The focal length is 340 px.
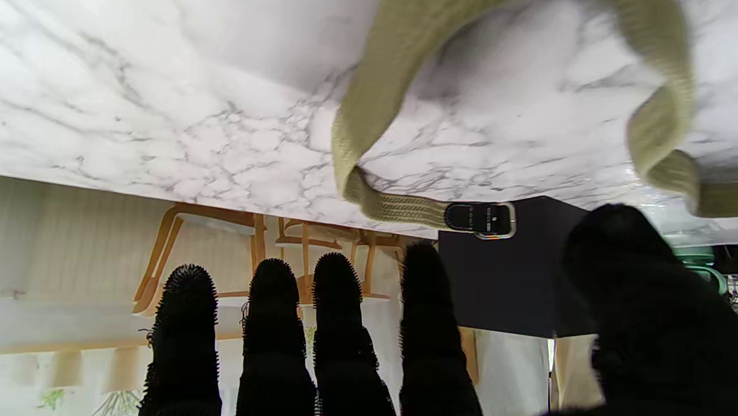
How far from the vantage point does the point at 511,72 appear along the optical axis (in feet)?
0.547

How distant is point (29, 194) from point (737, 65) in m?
0.617

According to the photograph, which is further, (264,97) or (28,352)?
(28,352)

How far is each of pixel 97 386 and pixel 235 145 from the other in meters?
0.355

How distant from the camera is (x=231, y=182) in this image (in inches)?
13.57

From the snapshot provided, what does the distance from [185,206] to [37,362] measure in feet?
0.805

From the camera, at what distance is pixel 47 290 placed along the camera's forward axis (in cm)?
36.3

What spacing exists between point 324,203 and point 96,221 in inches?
11.70

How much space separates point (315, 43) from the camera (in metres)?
0.147

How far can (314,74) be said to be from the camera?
168 millimetres

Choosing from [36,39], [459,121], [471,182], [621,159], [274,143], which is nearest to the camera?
[36,39]

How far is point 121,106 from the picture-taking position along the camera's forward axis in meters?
0.197

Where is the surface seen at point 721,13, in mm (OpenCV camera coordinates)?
(130, -72, 131)

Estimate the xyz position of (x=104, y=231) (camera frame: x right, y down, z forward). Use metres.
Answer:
(-0.343, 0.031, 0.419)

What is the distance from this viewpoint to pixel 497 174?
12.22 inches

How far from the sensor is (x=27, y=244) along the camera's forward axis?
1.196ft

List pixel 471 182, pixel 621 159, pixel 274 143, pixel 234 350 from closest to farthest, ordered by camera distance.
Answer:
pixel 274 143 < pixel 621 159 < pixel 471 182 < pixel 234 350

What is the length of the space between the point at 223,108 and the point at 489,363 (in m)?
1.036

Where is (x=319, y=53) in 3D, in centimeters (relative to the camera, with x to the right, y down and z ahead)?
(-2.2, -6.9, 15.3)

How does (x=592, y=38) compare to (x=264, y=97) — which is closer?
(x=592, y=38)

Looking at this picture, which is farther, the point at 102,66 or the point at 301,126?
the point at 301,126

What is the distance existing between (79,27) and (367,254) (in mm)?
643

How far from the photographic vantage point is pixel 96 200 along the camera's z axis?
42.4cm
